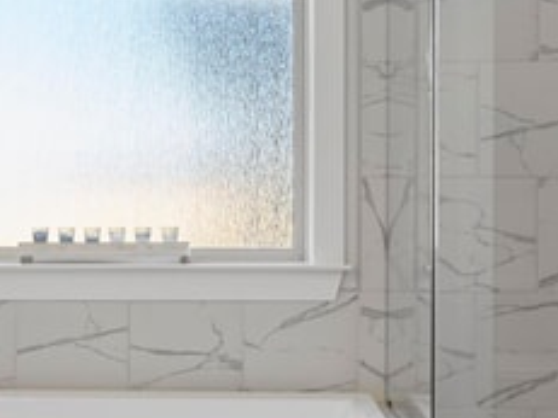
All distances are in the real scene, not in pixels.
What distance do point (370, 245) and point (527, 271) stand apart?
1.82 ft

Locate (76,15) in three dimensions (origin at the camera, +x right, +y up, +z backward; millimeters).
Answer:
(-622, 591, -3560)

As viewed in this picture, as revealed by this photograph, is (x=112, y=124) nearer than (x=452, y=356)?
No

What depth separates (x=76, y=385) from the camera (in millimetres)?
3387

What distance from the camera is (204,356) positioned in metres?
3.41

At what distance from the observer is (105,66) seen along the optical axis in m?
3.55

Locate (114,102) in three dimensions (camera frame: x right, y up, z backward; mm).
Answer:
(-501, 324, -3539)

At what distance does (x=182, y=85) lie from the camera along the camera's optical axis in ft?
11.7

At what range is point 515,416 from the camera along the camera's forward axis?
3.02 m

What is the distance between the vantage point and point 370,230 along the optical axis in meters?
3.45

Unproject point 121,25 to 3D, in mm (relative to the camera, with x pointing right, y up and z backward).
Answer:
(-481, 559, -3562)

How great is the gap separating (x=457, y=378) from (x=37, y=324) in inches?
48.5

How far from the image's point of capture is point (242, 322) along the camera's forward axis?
3.43m

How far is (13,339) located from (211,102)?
930 millimetres

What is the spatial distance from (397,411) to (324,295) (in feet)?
1.33

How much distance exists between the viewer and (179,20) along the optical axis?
3.57 meters

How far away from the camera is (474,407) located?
299 centimetres

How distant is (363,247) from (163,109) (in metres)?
0.73

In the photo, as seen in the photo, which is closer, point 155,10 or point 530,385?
point 530,385

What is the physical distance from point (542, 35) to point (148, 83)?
45.4 inches
